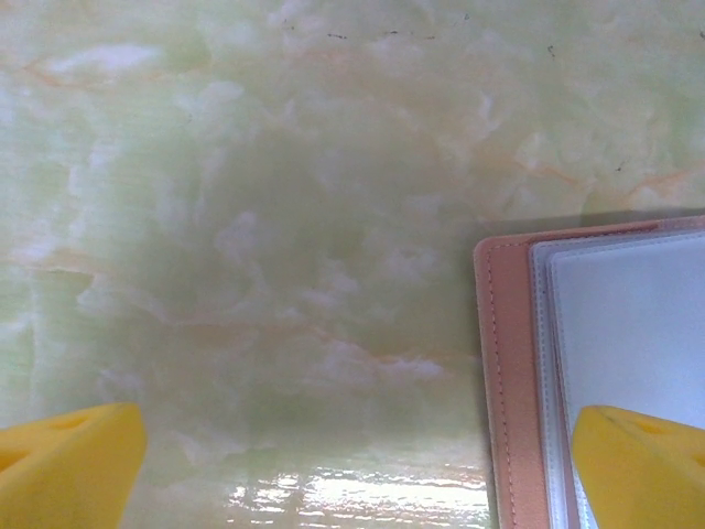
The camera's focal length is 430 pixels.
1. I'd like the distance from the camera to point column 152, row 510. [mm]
120 mm
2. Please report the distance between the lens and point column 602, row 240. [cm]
12.7 cm
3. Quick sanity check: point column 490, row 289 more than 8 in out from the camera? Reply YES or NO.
NO
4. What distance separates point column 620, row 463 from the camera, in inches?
3.0 in
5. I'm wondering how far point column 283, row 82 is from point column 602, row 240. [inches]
4.1 in
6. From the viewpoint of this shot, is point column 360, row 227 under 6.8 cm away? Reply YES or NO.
NO
